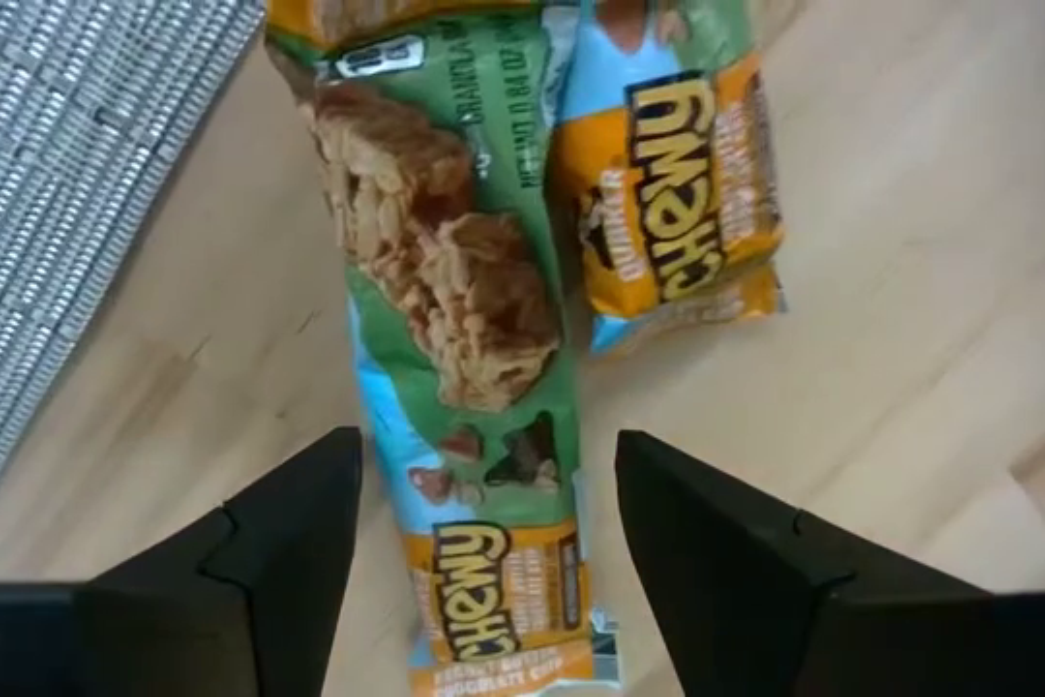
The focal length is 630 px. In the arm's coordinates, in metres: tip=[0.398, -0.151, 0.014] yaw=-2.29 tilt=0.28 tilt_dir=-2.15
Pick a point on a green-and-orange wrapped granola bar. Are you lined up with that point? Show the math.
Green-and-orange wrapped granola bar: pixel (467, 291)
Going straight down, the gripper lands at: (500, 463)
Gap right in the image ≈ -0.011 m
Gap up in the image ≈ 0.034 m
Image right, in the arm's axes = (cos(yaw), sin(yaw)) = (cos(-2.29), sin(-2.29)) = (-0.659, -0.752)
Image up, in the arm's axes = (-sin(yaw), cos(yaw)) = (0.752, -0.659)
Move = gap right × image right + gap up × image up = -0.011 × (-0.659, -0.752) + 0.034 × (0.752, -0.659) = (0.033, -0.014) m
Goal = tip + move = (0.398, -0.151) + (0.033, -0.014) = (0.431, -0.165) m
Length of the move = √(0.033² + (-0.014)²) = 0.036 m
Lined up (within 0.02 m)? 0.036 ≥ 0.02, so no
